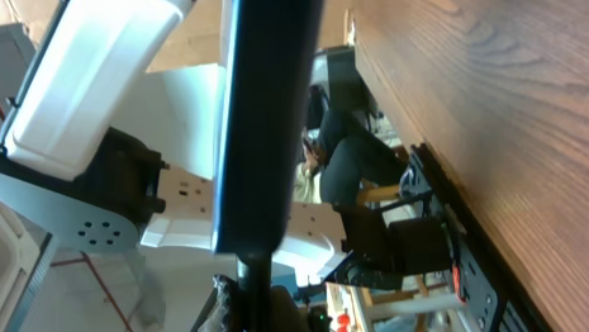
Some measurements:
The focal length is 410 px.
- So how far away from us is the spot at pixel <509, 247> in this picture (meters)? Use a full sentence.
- The camera is separated from the spot at pixel <509, 247> by 0.408 metres.
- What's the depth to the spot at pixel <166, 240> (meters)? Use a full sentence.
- The distance from the camera to the spot at pixel <166, 240> is 0.353 metres.
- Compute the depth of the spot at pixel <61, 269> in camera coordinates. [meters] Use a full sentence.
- The camera's distance to the spot at pixel <61, 269> comes out to 3.431 metres.
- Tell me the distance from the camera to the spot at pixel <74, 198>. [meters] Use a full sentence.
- In this image, the depth of the spot at pixel <74, 198> is roughly 0.295 metres.
